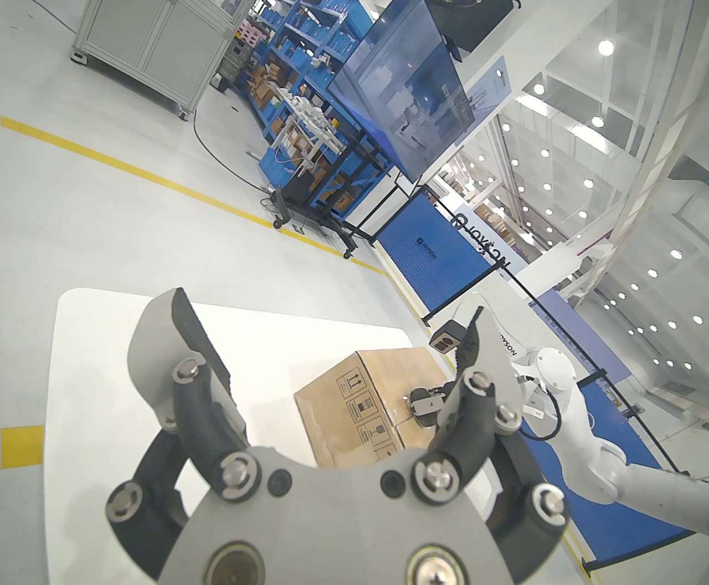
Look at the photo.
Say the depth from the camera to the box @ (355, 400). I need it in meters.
0.383 m
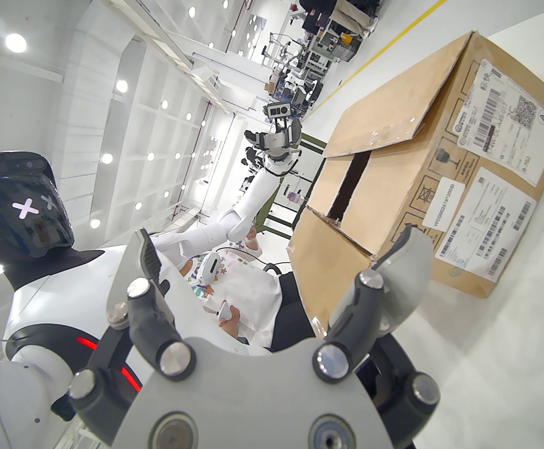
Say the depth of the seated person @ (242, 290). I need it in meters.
0.969 m
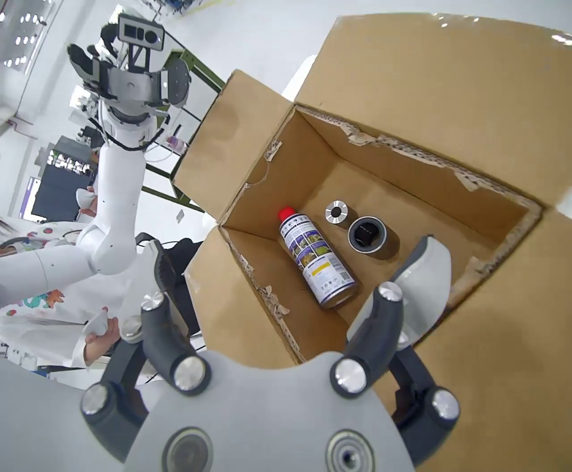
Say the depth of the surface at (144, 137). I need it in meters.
0.399 m
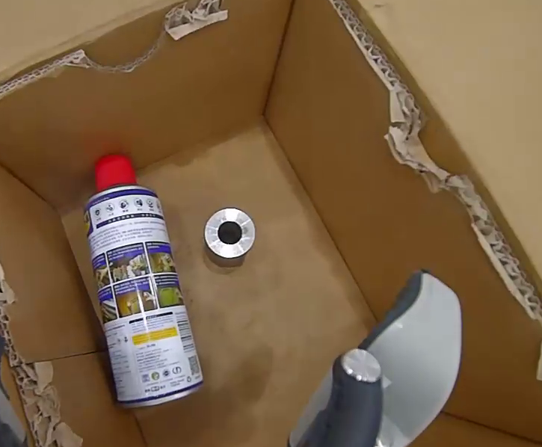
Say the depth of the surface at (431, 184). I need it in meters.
0.204 m
